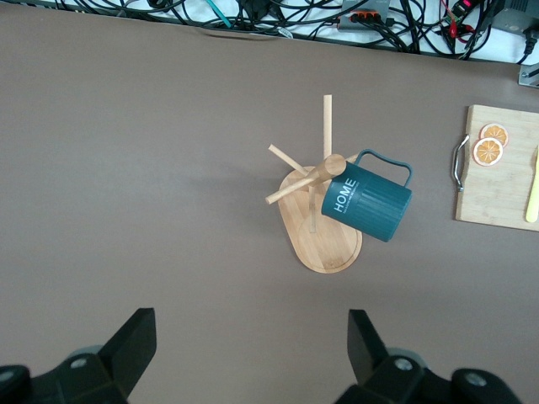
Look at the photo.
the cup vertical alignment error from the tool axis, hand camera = Up by 0.05 meters
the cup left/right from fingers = Right by 0.12 meters
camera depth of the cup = 0.41 meters
